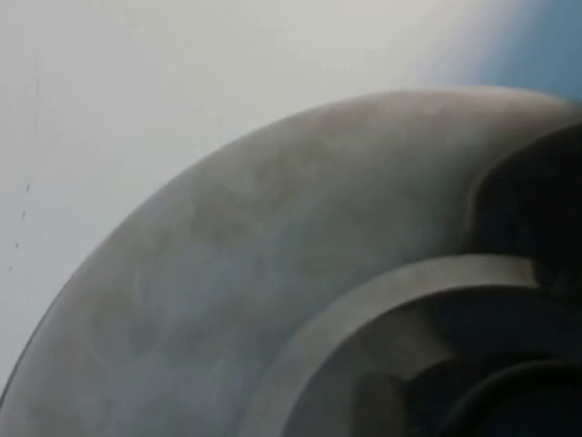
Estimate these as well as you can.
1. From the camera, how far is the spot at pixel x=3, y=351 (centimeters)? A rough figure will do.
56
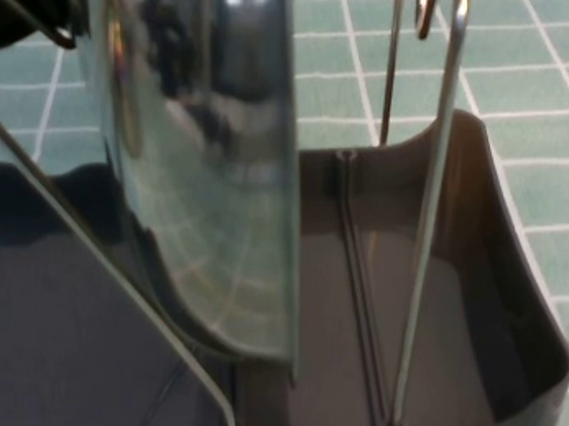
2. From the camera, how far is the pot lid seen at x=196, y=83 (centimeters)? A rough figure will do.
19
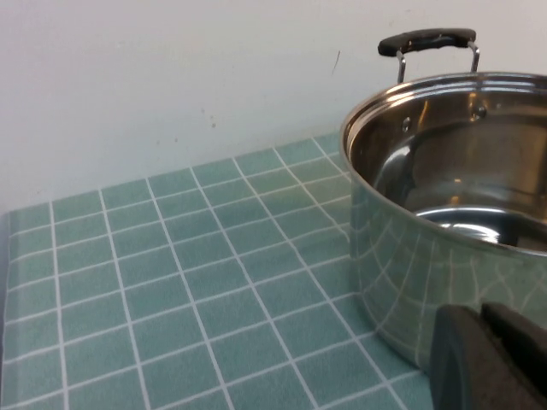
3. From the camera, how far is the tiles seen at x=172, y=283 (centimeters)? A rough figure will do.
45
